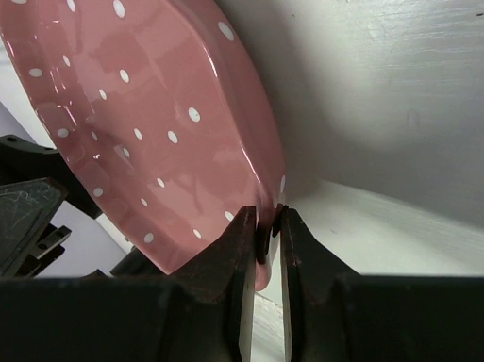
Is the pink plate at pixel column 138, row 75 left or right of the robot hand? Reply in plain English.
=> Confirmed: left.
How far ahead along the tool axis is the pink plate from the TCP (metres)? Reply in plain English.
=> 0.055 m forward.
